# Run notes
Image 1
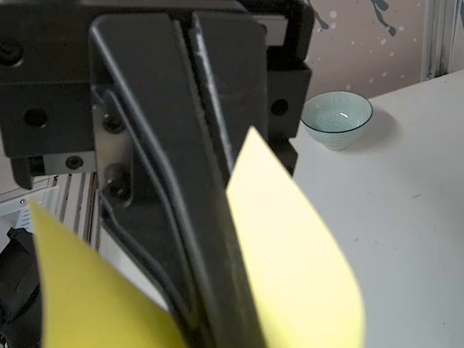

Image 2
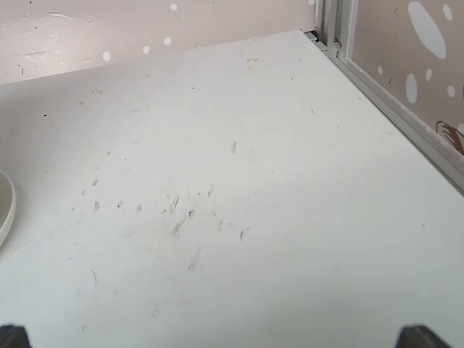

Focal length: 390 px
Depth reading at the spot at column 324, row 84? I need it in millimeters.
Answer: 395mm
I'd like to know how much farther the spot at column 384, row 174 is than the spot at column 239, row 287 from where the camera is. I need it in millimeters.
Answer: 61mm
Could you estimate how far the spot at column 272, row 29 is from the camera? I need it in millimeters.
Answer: 523mm
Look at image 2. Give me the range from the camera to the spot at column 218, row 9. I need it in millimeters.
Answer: 489mm
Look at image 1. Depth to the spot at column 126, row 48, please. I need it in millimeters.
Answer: 89mm
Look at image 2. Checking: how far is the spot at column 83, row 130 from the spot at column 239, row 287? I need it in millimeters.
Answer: 213mm
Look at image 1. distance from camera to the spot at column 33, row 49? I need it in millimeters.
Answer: 97mm
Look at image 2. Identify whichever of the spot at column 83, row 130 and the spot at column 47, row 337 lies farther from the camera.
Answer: the spot at column 83, row 130
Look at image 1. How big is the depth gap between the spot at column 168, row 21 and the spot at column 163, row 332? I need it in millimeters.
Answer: 23mm
